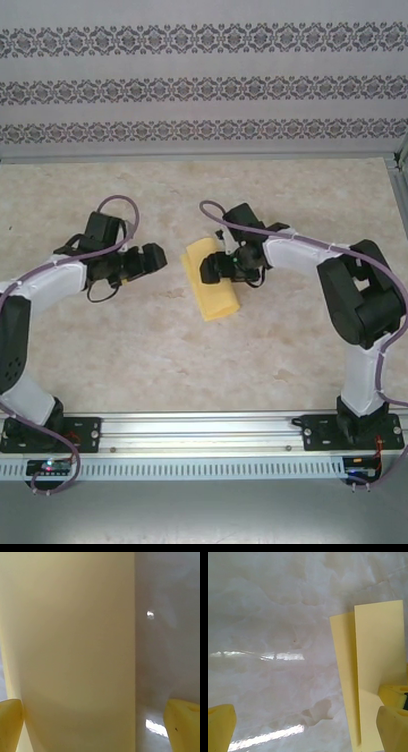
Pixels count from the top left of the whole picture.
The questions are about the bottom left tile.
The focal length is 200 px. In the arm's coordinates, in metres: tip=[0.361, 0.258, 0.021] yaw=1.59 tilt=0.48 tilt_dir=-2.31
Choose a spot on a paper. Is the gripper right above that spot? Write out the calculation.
Paper: pixel (68, 627)
Spot straight below the gripper: (101, 699)
Offset right in the picture ≈ -0.017 m
Offset up in the picture ≈ 0.038 m
Picture right, in the arm's axes = (cos(yaw), sin(yaw)) = (cos(1.59), sin(1.59)) = (-0.019, 1.000)
Picture up, in the arm's axes = (-sin(yaw), cos(yaw)) = (-1.000, -0.019)
Move = offset right · picture right + offset up · picture up = -0.017 · (-0.019, 1.000) + 0.038 · (-1.000, -0.019) = (-0.038, -0.018) m
Target = tip + move = (0.361, 0.258) + (-0.038, -0.018) = (0.323, 0.240) m
Length of the move = √((-0.038)² + (-0.018)²) = 0.042 m
Lined up (within 0.02 m)? 0.042 ≥ 0.02, so no
